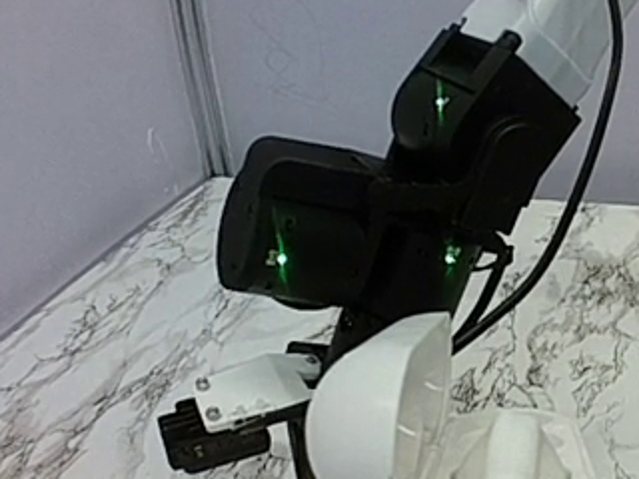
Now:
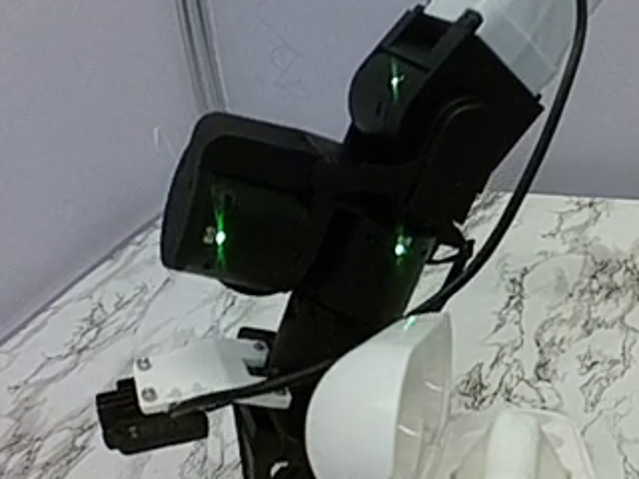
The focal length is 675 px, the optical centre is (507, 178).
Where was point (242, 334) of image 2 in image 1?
moved
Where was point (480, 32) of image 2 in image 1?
moved
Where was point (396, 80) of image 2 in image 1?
moved
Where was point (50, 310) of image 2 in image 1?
[43, 311]
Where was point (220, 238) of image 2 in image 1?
moved
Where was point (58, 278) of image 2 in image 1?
[51, 279]
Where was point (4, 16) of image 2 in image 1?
out of view
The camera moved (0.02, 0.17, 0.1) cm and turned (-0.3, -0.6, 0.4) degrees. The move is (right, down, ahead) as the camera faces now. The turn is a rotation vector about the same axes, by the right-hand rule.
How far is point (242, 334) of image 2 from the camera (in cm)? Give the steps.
Same point in image 1: it moved, so can't triangulate
Depth ≈ 33.9 cm
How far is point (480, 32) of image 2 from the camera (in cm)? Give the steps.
Same point in image 1: it moved, so can't triangulate
Depth ≈ 28.2 cm
